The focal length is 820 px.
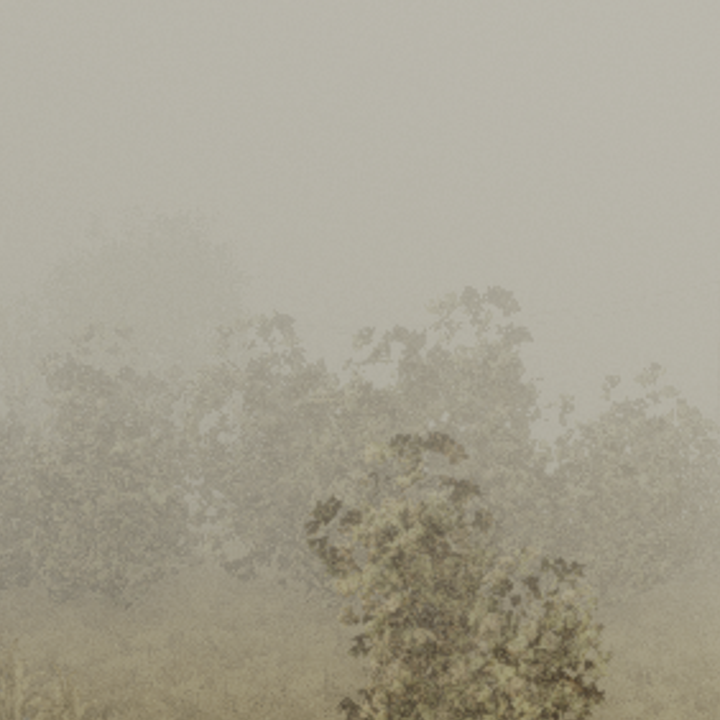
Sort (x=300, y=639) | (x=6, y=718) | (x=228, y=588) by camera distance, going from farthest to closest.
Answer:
(x=228, y=588) → (x=300, y=639) → (x=6, y=718)

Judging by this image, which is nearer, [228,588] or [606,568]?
[606,568]

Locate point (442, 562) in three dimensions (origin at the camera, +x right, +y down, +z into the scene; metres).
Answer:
(0.99, 2.43, 9.42)

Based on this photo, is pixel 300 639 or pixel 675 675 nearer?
pixel 675 675

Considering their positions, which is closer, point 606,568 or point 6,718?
point 6,718

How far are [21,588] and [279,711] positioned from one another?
11.4 meters

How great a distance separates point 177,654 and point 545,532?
26.1 ft

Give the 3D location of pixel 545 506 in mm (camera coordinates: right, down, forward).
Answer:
(4163, 3329, 17651)

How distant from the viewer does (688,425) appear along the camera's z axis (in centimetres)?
1885

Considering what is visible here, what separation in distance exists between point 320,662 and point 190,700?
7.04 feet

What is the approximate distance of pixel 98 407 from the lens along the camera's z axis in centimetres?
2130

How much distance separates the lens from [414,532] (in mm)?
9060

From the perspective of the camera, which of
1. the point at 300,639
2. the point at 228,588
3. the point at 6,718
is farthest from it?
the point at 228,588

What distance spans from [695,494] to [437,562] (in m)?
13.5

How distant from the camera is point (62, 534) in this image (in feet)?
65.7

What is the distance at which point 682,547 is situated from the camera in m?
18.1

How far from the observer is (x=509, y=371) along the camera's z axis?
18.7m

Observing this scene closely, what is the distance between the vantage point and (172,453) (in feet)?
73.6

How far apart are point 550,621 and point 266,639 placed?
10698mm

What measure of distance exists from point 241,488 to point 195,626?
165 inches

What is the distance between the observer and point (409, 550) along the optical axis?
932 cm

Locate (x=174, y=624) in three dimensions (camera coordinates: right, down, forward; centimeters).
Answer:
(-376, 558, 1728)

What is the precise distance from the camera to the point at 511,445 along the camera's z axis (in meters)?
17.7
